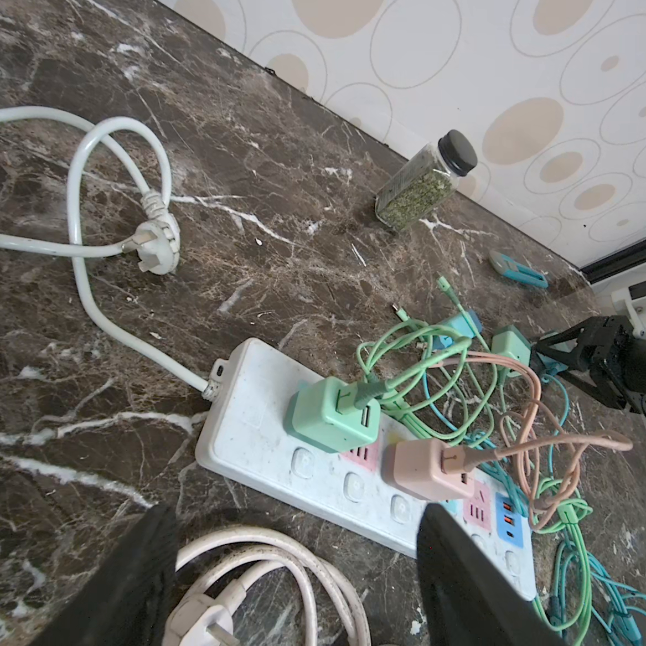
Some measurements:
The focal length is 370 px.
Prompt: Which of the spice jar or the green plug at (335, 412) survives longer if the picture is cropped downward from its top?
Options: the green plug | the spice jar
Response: the green plug

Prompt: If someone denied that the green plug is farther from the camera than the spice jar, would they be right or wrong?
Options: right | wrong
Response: right

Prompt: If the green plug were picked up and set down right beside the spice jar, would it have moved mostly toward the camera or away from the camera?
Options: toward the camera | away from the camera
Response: away from the camera

